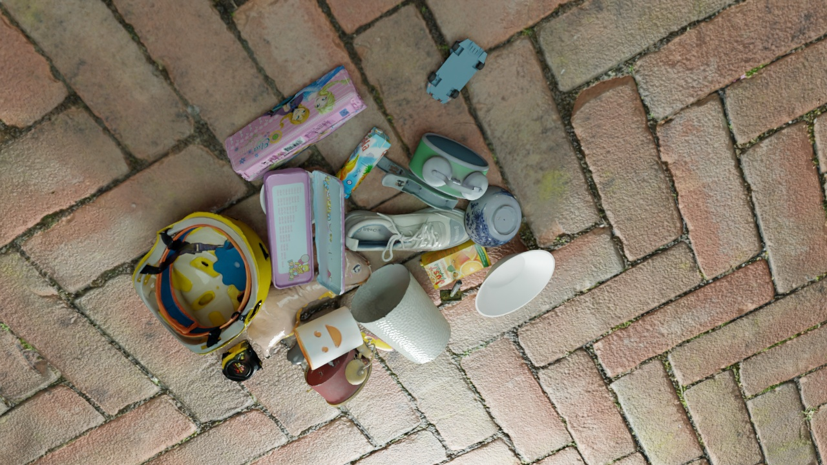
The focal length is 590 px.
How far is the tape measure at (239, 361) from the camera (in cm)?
116.1
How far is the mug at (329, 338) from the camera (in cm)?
109.6
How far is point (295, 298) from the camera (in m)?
1.078
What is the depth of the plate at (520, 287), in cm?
112.7
